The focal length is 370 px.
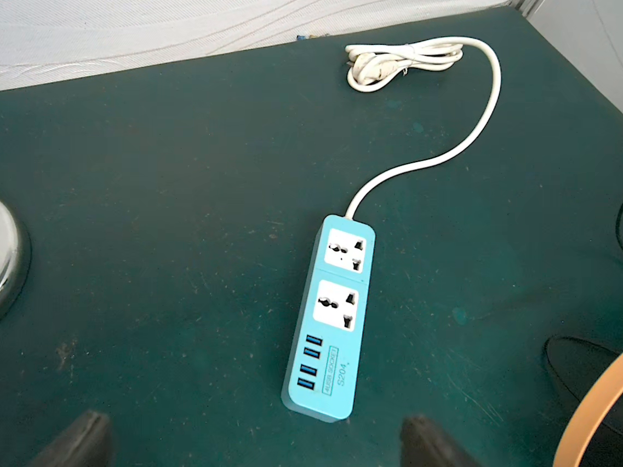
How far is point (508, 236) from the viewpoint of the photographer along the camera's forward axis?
41.7cm

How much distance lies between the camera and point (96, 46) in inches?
15.48

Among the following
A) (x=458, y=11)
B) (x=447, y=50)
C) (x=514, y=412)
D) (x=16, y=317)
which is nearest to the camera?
(x=16, y=317)

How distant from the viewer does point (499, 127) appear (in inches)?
19.38

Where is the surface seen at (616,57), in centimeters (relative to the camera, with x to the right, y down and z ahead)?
(43.8, -24.2, 61.0)

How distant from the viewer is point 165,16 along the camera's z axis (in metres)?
0.405

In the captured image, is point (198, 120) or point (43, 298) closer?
point (43, 298)

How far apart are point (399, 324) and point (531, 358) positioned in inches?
4.65

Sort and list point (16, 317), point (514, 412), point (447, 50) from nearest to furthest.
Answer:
1. point (16, 317)
2. point (514, 412)
3. point (447, 50)

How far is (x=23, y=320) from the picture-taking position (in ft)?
0.880

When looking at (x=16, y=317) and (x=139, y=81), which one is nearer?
(x=16, y=317)

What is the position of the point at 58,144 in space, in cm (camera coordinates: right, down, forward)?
(-26.5, -8.7, 34.9)

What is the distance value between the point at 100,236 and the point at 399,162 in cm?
32.4

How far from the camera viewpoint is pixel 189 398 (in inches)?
10.82

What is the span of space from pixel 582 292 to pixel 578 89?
0.302m

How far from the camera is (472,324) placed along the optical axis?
0.360 meters

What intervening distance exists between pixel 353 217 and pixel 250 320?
14.6cm

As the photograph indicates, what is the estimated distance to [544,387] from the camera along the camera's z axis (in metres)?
0.348

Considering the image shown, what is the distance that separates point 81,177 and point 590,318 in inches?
20.03

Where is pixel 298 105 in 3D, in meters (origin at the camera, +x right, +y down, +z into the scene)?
(-0.018, -0.145, 0.445)

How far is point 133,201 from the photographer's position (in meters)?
0.339

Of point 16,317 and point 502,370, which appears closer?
point 16,317

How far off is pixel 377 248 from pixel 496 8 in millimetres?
477
